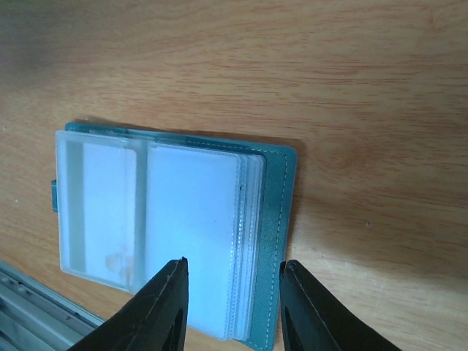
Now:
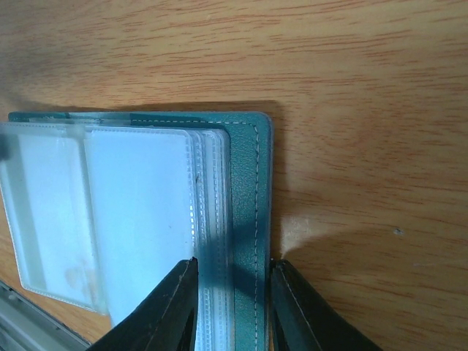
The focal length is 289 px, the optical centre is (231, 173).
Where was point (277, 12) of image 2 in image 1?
[298, 79]
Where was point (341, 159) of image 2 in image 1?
[334, 176]
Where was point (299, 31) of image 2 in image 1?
[311, 93]
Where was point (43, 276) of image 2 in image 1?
[83, 261]
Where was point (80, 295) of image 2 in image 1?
[116, 277]
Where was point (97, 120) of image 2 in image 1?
[153, 137]
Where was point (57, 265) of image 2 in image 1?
[98, 252]
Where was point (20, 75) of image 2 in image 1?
[78, 95]
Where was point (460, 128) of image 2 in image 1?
[405, 161]
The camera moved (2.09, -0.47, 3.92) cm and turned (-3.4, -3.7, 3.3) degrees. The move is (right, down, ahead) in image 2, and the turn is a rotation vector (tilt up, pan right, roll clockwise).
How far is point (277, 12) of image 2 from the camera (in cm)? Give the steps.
Match in image 1: (298, 79)
Lens distortion: small
Without the rotation = (298, 79) rotated by (3.4, 3.7, -3.3) degrees = (313, 53)
Parallax in y = 53 - 12 = 41 px
Pixels from centre = 53 - 173 = -120 px
Depth = (focal length × move down - pixels from centre × move ahead) / parallax = (289 × (-0.47) - (-120) × 3.92) / 41 = (-135.83 - (-470.4)) / 41 = 334.57 / 41 = 8.2 cm
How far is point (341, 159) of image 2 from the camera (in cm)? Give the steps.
Match in image 1: (334, 176)
Lens distortion: small
Without the rotation = (334, 176) rotated by (3.4, 3.7, -3.3) degrees = (355, 152)
Parallax in x = 355 - 341 = 14 px
Pixels from centre = 355 - 231 = 124 px
Depth = (focal length × move right - pixels from centre × move ahead) / parallax = (289 × 2.09 - 124 × 3.92) / 14 = (604.01 - 486.08) / 14 = 117.93 / 14 = 8.4 cm
